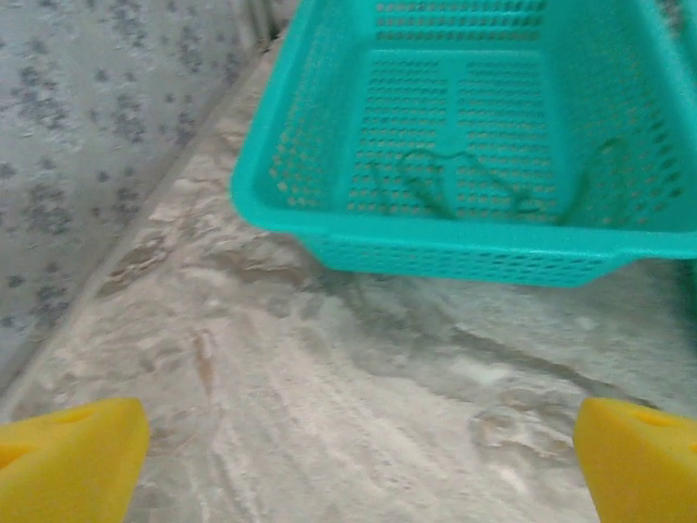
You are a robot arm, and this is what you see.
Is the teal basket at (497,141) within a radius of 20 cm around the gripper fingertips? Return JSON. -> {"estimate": false}
